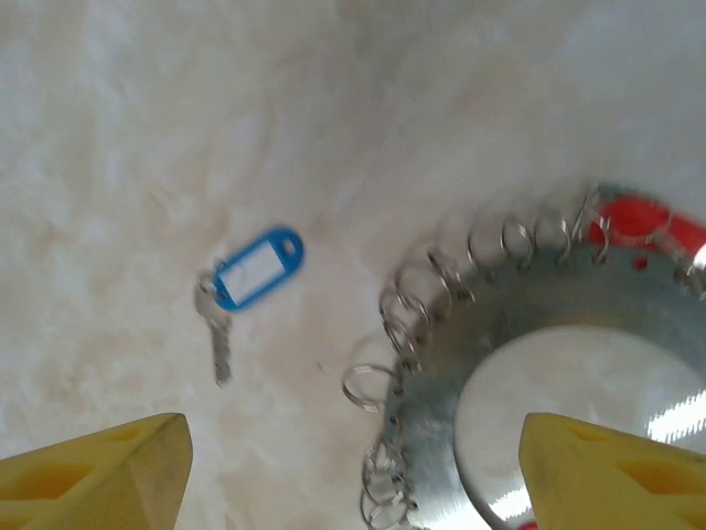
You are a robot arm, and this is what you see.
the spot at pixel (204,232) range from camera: 202 millimeters
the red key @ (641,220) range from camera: 136 millimeters
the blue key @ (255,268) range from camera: 191 millimeters
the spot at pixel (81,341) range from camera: 237 millimeters
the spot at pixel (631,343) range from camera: 141 millimeters
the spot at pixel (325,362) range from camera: 182 millimeters
